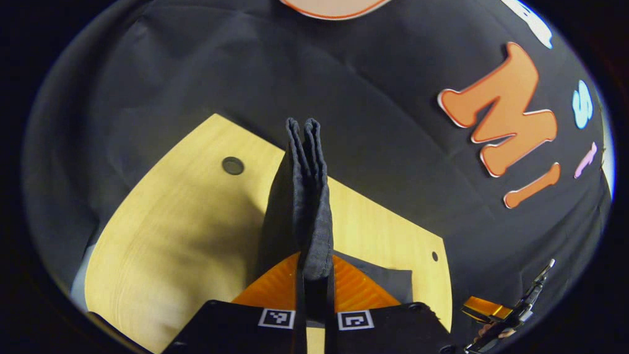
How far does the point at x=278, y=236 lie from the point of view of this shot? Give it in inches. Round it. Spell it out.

Seven inches.

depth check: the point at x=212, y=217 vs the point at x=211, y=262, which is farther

The point at x=212, y=217.

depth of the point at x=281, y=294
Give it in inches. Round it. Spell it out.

Three inches.

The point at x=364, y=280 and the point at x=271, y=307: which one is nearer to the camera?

The point at x=271, y=307.

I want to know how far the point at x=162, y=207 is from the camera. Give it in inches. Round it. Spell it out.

Eleven inches.

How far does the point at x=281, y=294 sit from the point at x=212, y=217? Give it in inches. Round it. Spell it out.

Eleven inches.

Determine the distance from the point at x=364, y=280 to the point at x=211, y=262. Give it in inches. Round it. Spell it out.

Eleven inches.

